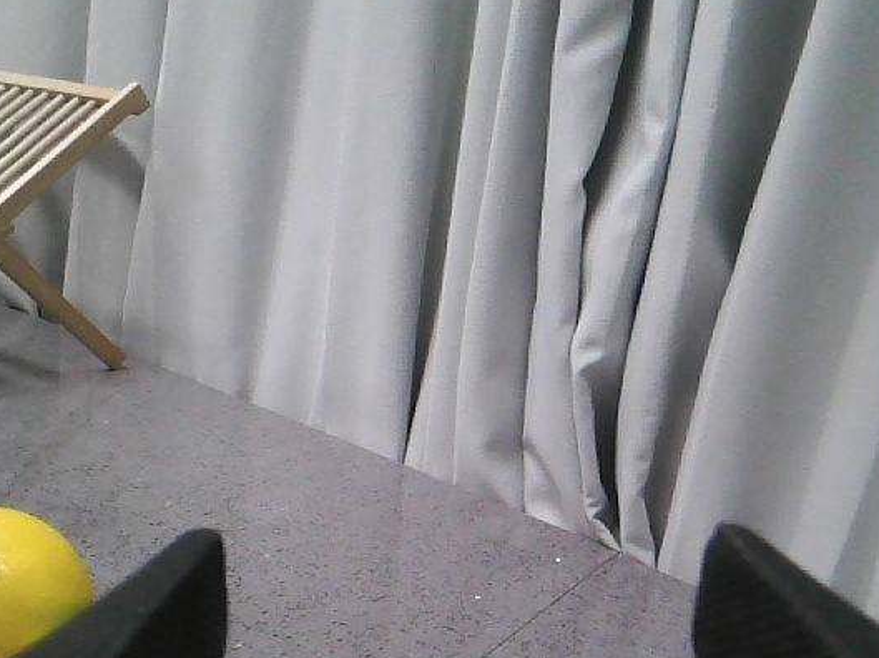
How far is the lemon from the end of the gripper fingers? No need to be exact. Answer: ~263 mm
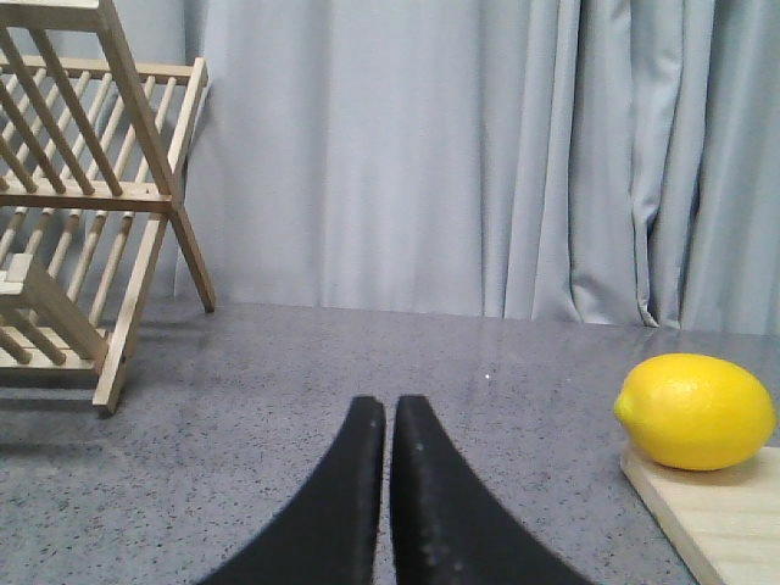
How far is the lemon from the end of the gripper fingers? No need to be exact. Answer: ~264 mm
